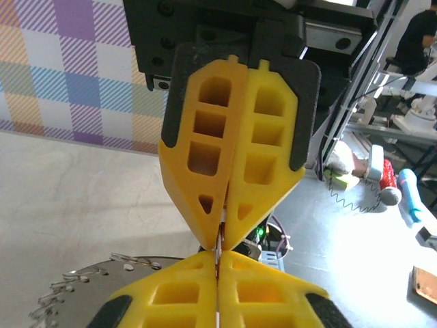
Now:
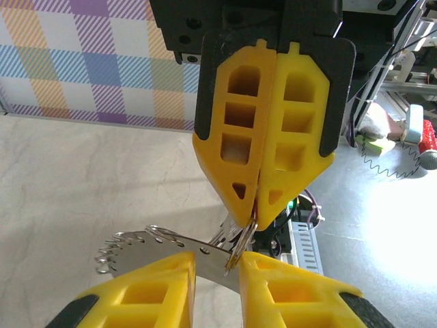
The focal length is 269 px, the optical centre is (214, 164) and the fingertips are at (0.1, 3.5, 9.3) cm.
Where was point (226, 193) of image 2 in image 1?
[191, 206]
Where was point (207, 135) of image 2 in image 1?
[175, 143]
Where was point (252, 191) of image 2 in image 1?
[220, 205]
